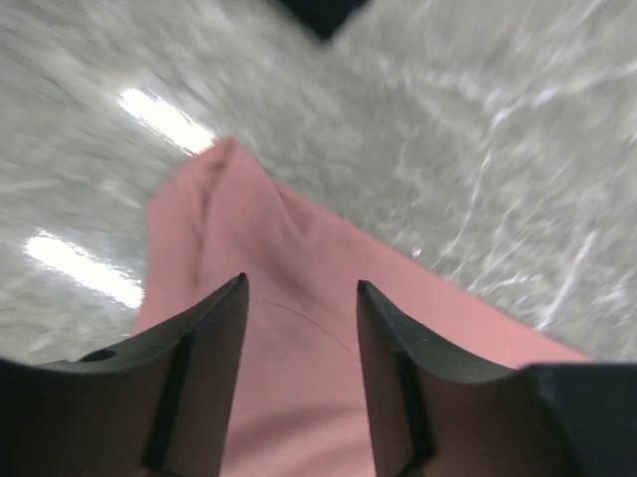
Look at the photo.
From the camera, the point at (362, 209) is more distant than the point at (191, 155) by 1.4 inches.
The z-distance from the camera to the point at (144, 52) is 8.4 inches.
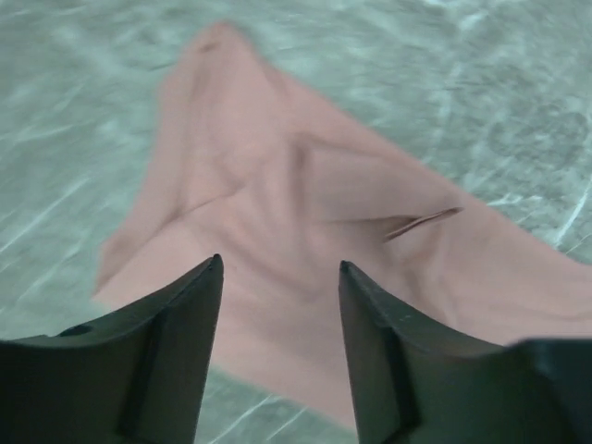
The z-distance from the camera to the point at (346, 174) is 10.4 inches.
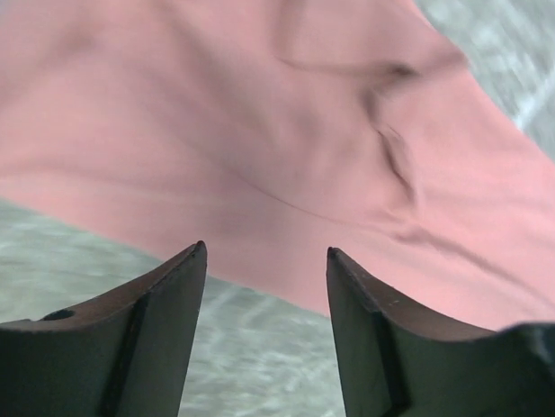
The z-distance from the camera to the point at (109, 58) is 7.1 inches.
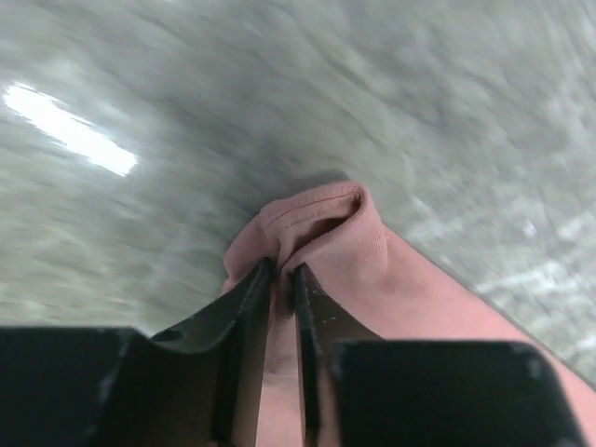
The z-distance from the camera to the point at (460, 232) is 6.7 inches.
